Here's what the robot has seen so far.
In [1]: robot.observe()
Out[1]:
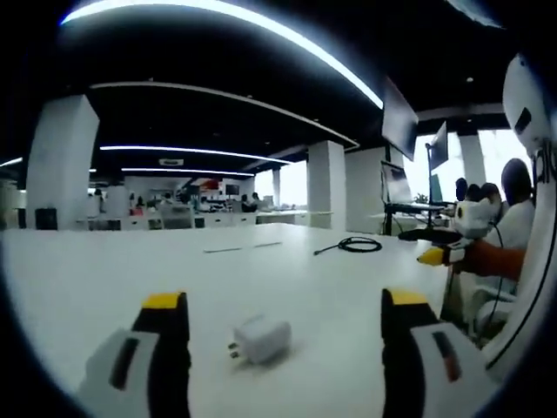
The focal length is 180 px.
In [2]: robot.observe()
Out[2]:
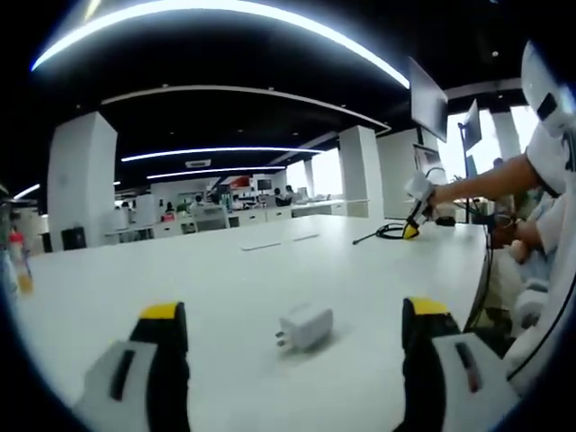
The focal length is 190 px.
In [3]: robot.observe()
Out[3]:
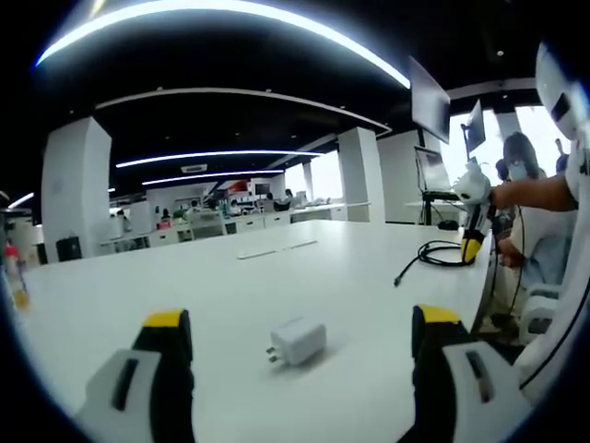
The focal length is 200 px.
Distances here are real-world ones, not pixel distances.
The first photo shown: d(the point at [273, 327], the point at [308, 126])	4.42 meters
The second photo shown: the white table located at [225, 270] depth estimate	0.42 meters
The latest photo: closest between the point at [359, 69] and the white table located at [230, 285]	the white table located at [230, 285]
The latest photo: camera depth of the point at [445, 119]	0.83 meters
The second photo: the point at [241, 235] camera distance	0.87 meters
